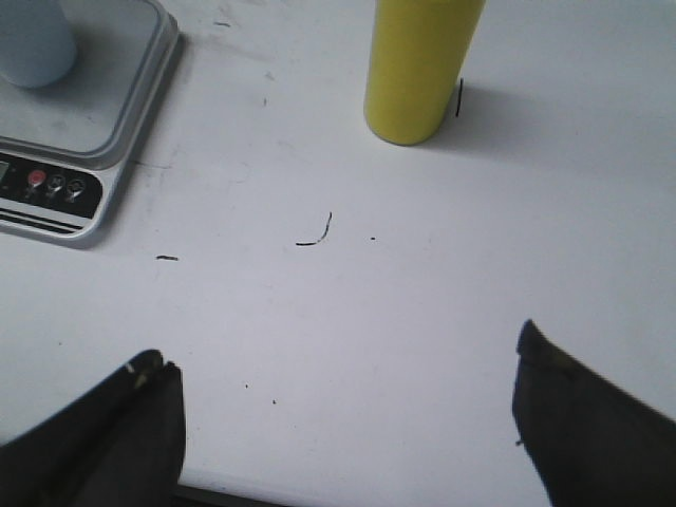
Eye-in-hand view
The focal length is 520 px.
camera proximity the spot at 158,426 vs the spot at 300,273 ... the spot at 158,426
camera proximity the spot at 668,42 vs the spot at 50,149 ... the spot at 50,149
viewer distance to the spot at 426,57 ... 31.4 cm
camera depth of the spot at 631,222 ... 39.0 cm
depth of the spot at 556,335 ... 35.6 cm
